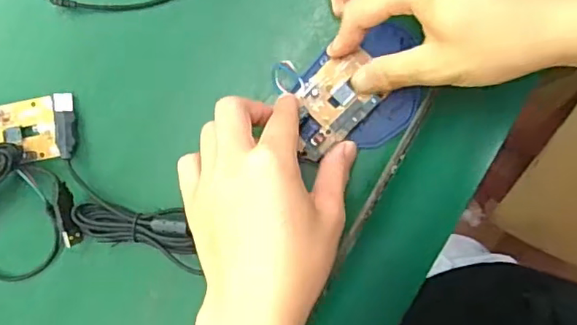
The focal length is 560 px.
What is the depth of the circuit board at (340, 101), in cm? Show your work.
Opposite edges: (373, 58), (298, 146)
Physical span: about 7.8 cm
Span in the image = sqrt((373 - 298)^2 + (146 - 58)^2) = 116 px
Depth = focal length * physical span / span in the image = 560 * 7.8 / 116 = 37.7 cm
